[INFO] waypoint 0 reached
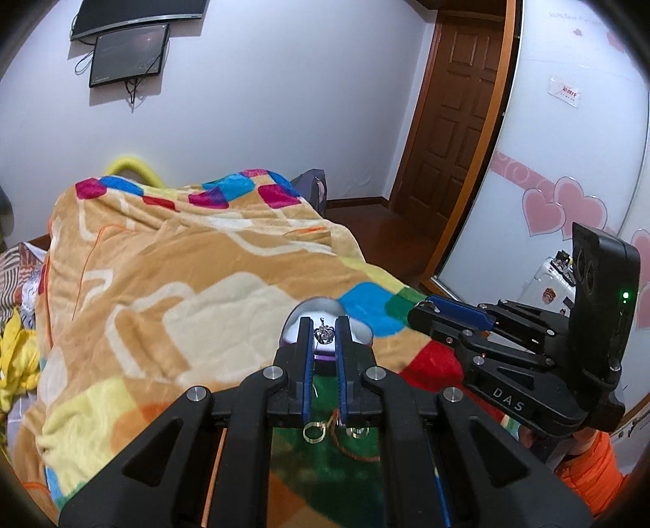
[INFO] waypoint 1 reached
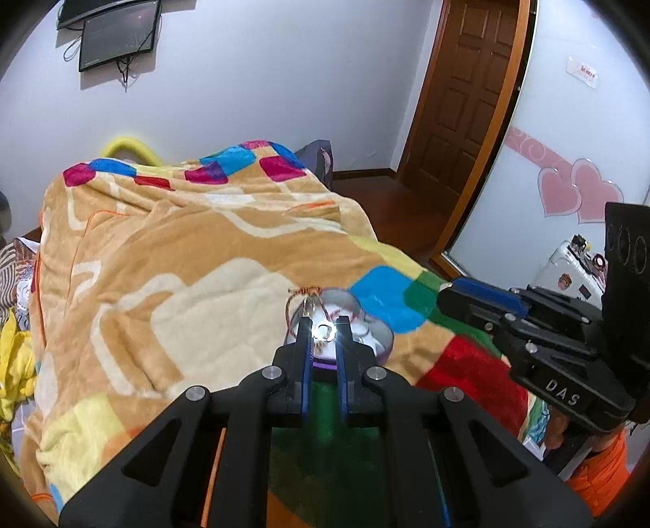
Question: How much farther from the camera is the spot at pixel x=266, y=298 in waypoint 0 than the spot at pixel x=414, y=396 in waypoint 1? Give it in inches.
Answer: 10.4 inches.

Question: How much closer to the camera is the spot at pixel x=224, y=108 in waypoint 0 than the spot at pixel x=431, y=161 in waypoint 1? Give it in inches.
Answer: 26.1 inches.

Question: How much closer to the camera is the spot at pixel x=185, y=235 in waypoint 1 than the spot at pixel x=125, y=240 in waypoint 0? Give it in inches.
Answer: 3.4 inches.

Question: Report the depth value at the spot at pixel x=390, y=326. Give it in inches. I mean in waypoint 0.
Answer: Approx. 12.5 inches.

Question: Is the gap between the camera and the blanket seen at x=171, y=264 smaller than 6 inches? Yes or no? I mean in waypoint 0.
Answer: No.

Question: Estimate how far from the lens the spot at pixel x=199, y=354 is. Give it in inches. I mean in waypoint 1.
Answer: Approx. 8.2 inches.

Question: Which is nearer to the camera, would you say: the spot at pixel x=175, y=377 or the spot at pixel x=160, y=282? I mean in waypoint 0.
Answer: The spot at pixel x=175, y=377.

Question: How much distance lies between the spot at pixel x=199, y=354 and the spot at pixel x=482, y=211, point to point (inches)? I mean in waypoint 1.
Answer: Approx. 47.7 inches.

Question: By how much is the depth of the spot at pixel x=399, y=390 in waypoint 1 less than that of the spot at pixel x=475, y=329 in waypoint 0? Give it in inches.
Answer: 2.6 inches.

